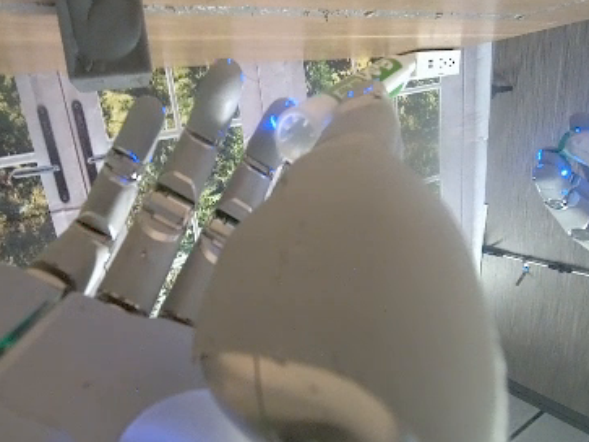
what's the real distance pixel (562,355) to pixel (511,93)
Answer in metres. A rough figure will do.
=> 1.2 m
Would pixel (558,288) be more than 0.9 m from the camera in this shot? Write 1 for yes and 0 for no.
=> 1
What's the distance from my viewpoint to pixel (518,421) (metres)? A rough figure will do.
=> 2.0 m
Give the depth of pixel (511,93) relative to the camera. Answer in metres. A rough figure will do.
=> 1.9 m
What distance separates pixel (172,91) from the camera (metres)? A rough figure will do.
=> 0.5 m
